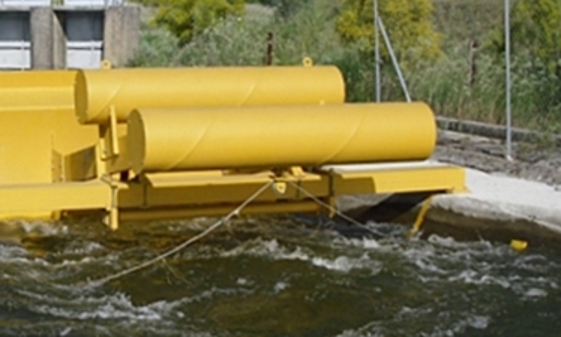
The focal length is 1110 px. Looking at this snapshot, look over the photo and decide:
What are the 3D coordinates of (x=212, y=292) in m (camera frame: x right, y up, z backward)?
(-0.55, -1.00, -8.97)

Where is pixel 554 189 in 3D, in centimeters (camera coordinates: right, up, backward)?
(283, -22, -1181)

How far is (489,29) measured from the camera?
2371 cm

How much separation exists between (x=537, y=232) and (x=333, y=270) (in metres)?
2.31

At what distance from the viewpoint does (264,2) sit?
42.1m

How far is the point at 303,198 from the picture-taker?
10.6 meters

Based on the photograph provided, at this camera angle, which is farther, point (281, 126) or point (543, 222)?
point (543, 222)

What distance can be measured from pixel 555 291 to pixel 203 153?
124 inches

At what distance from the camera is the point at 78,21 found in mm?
36513

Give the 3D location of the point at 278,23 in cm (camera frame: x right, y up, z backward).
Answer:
(-6, 345, -2642)

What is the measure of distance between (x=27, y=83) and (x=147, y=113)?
141 inches

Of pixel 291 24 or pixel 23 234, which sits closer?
pixel 23 234

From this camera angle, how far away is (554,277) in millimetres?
9603

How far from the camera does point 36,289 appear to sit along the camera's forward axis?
880 cm

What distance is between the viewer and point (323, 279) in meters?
9.44

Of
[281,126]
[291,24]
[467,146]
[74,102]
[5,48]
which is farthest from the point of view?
[5,48]

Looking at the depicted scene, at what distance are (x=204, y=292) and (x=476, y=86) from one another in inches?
319

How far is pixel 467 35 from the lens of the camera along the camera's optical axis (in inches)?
958

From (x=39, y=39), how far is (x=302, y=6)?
11.0m

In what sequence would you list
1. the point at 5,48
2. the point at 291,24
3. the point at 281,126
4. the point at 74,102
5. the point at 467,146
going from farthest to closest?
the point at 5,48
the point at 291,24
the point at 467,146
the point at 74,102
the point at 281,126

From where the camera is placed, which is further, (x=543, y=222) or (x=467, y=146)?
(x=467, y=146)

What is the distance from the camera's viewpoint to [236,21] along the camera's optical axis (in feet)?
88.3

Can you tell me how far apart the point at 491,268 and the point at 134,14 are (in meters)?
25.6
